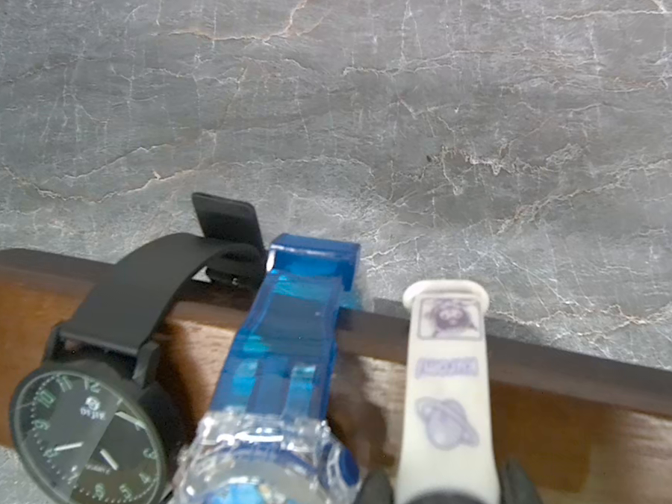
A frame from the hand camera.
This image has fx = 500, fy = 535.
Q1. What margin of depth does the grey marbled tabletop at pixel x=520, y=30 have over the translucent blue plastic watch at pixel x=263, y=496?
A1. 17.0 cm

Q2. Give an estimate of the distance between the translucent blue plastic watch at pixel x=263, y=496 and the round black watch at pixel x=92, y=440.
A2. 4.8 cm

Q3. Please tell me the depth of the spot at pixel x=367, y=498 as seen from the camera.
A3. 8.7 cm

